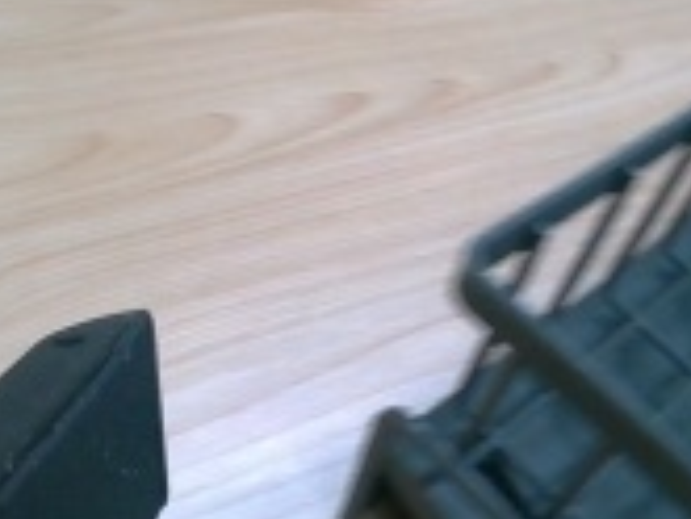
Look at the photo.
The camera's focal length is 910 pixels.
Q1. Which of the point at (186, 198) or the point at (383, 48) is the shorter distance from the camera? Reply in plain English.
A1. The point at (186, 198), it seems.

Q2. What distance is the point at (52, 140) from the camera at (metres)? Reply in plain English.
A2. Close to 0.285 m.

Q3. Which of these is closer to the viewer: the point at (69, 161) or the point at (580, 64)? Reply in plain English.
A3. I'd say the point at (69, 161).

Q4. Determine whether the point at (43, 18) is located at a distance greater than 0.2 m from the camera.
A4. yes

